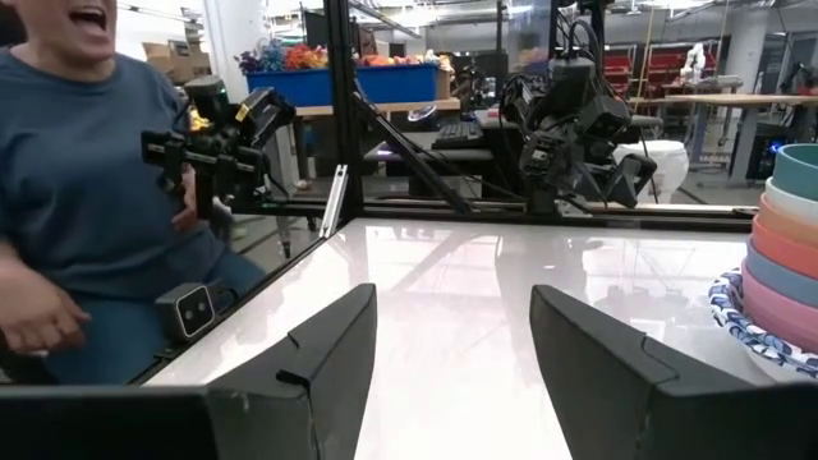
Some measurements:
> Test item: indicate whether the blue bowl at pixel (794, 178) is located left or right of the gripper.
right
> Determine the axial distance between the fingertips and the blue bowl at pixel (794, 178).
0.195 m
